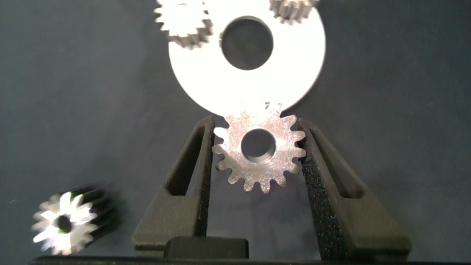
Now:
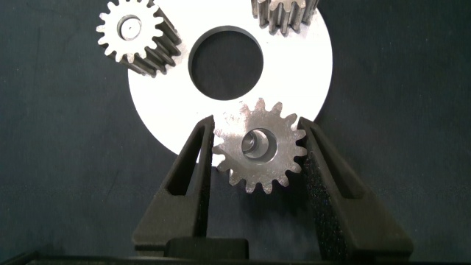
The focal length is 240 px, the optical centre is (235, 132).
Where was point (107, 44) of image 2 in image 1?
[162, 23]
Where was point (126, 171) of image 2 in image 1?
[165, 123]
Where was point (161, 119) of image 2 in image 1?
[197, 82]
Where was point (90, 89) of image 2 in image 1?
[137, 58]
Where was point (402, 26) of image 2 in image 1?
[372, 25]
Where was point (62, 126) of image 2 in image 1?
[113, 86]
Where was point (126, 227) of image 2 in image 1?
[164, 165]
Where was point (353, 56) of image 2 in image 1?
[338, 44]
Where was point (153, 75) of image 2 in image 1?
[190, 48]
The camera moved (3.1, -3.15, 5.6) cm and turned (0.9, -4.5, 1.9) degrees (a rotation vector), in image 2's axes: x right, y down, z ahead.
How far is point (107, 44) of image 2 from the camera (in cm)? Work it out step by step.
In image 1: (162, 23)
Lens distortion: small
With the camera's turn undone = (162, 23) rotated by (-0.9, 4.5, -1.9) degrees = (179, 32)
Parallax in x = 179 - 107 = 72 px
Pixels from centre = 179 - 235 = -56 px
Depth = (focal length * move right - pixels from centre * move ahead) / parallax = (240 * 3.1 - (-56) * 5.6) / 72 = (744 - (-313.6)) / 72 = 1057.6 / 72 = 14.7 cm
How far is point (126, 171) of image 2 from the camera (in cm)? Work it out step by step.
In image 1: (165, 123)
Lens distortion: small
With the camera's turn undone = (165, 123) rotated by (-0.9, 4.5, -1.9) degrees = (185, 129)
Parallax in x = 185 - 126 = 59 px
Pixels from centre = 185 - 235 = -50 px
Depth = (focal length * move right - pixels from centre * move ahead) / parallax = (240 * 3.1 - (-50) * 5.6) / 59 = (744 - (-280)) / 59 = 1024 / 59 = 17.4 cm
